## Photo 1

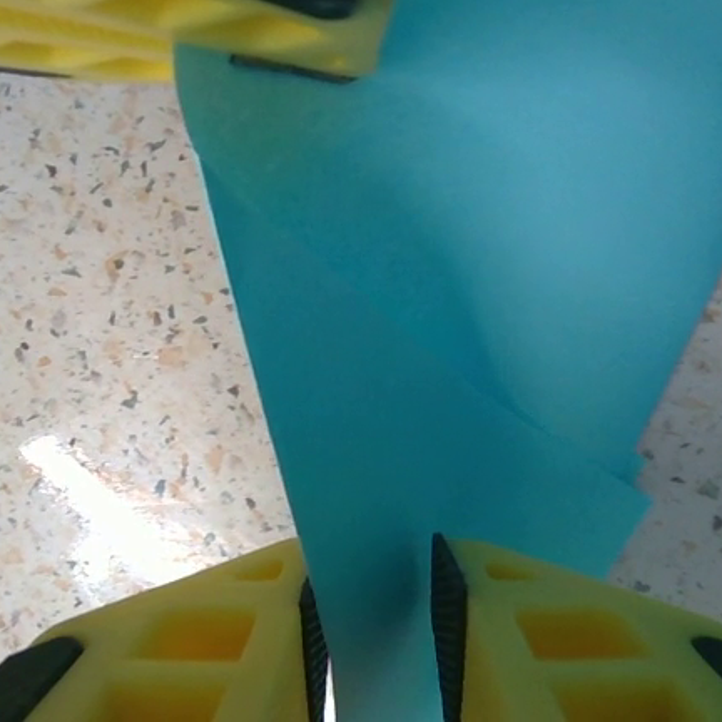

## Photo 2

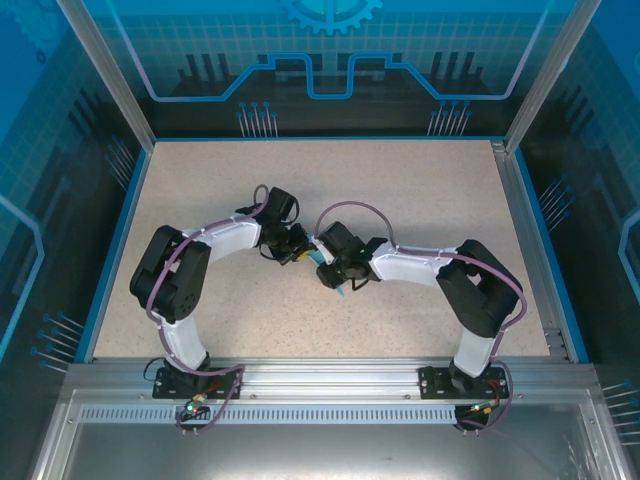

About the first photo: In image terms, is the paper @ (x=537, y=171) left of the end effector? no
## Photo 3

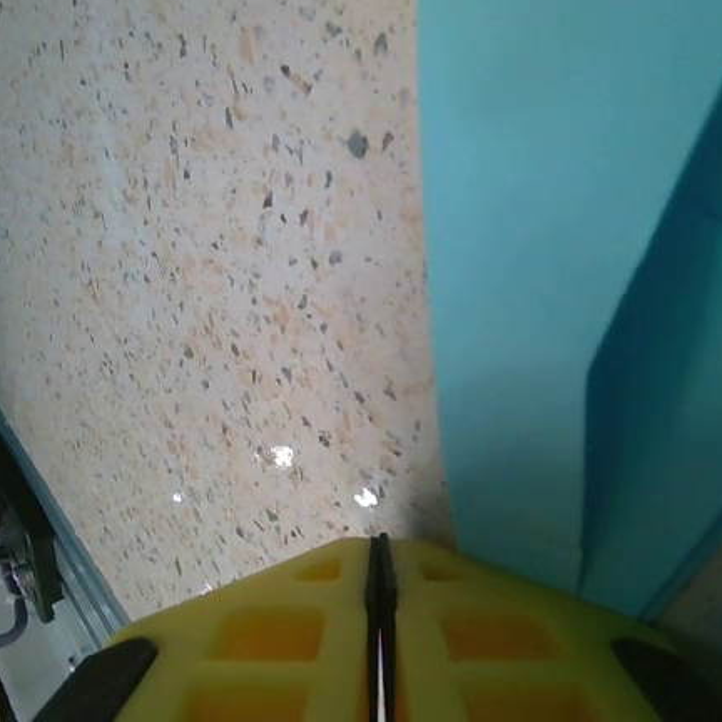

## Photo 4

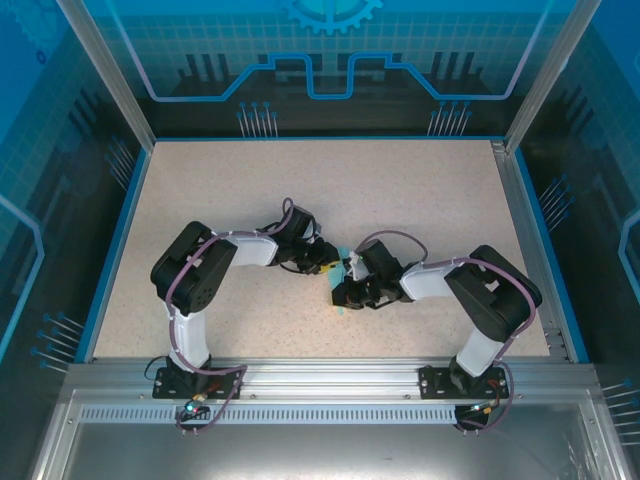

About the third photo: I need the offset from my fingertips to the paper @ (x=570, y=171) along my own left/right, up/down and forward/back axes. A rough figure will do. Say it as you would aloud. two centimetres to the right, six centimetres up, one centimetre back
